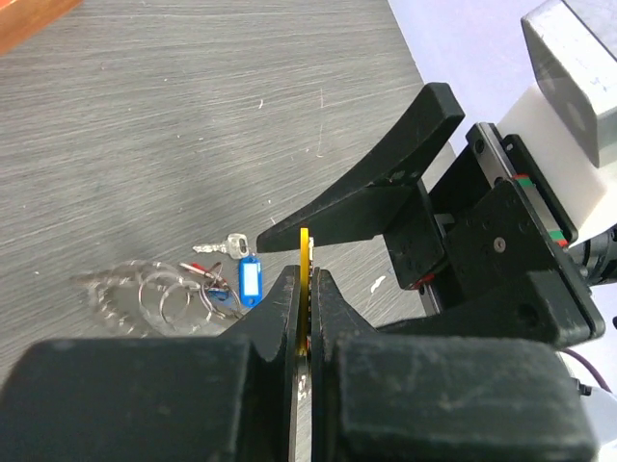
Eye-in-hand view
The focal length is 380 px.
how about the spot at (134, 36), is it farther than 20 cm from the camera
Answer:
Yes.
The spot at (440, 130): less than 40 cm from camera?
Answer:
Yes.
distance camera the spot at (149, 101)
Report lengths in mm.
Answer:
Somewhere near 346 mm.
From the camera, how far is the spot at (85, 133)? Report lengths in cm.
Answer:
Looks like 30.8 cm.
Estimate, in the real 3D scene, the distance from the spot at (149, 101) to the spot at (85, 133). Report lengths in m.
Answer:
Around 0.066 m.
